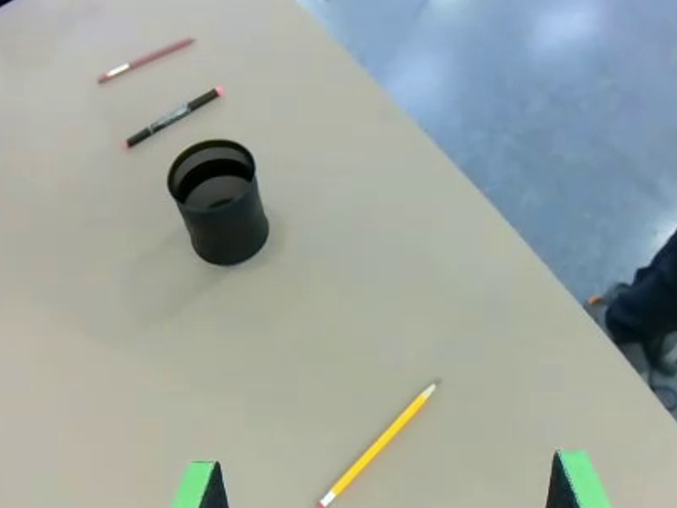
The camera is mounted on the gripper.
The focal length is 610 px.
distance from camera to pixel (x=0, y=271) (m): 0.614
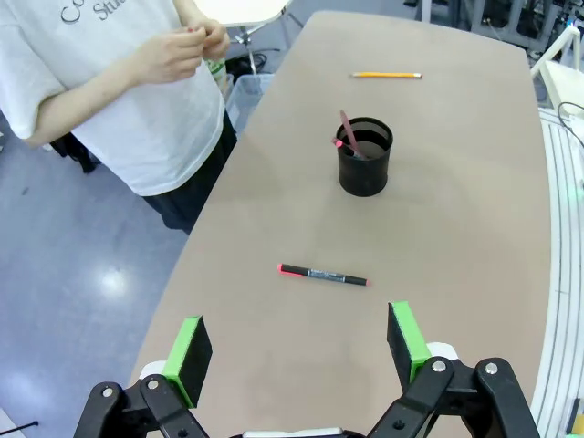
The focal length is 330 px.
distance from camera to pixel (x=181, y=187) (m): 0.791
